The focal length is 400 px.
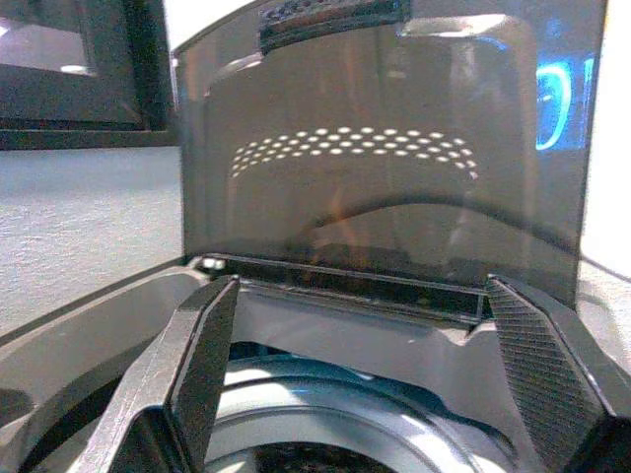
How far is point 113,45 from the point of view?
58.6cm

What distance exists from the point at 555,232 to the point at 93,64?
61.6 centimetres

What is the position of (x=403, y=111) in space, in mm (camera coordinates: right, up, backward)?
(78, 105, -350)

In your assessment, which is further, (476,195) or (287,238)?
(287,238)

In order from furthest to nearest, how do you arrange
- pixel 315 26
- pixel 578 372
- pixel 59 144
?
pixel 59 144 > pixel 315 26 > pixel 578 372

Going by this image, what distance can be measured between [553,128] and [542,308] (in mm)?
256

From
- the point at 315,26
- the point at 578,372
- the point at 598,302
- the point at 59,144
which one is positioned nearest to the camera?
the point at 578,372

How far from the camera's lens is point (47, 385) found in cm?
34.7

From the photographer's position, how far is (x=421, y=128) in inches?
13.54

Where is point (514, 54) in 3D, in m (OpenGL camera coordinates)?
(0.150, 0.133, -0.297)

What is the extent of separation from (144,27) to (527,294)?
0.682 meters

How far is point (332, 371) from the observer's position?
455mm

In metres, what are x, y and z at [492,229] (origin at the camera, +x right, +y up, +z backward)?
(0.145, 0.002, -0.324)

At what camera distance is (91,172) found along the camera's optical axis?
0.548 metres

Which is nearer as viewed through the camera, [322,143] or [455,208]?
[455,208]

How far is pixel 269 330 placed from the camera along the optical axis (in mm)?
433

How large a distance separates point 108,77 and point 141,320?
37.6 centimetres

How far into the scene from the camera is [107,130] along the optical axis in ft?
1.925

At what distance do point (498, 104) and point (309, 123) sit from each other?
0.579 ft

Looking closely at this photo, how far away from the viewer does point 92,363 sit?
0.387 meters

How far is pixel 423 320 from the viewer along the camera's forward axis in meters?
0.339

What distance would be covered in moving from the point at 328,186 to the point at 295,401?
10.36 inches

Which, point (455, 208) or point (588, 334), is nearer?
point (588, 334)
